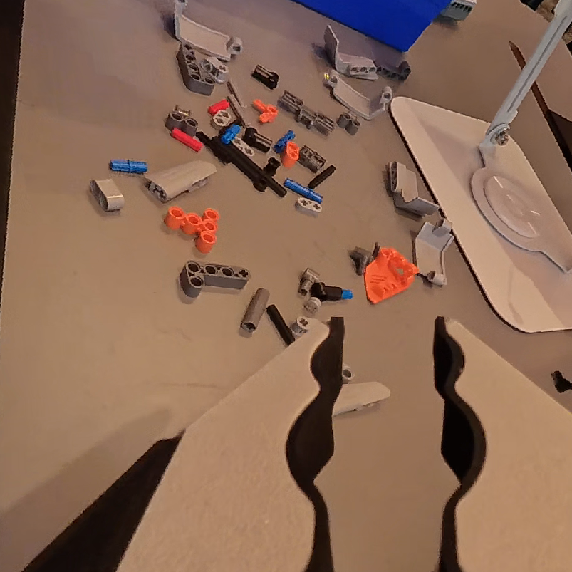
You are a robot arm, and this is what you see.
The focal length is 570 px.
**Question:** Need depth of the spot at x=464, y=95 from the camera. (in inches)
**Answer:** 22.4 in.

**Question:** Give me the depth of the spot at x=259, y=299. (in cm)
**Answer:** 28.5 cm.

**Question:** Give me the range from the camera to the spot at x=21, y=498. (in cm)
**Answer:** 19.6 cm.

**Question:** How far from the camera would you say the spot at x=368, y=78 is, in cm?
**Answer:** 48.2 cm.

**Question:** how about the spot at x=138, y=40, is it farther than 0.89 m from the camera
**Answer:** No.

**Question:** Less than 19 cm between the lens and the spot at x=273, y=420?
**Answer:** Yes.

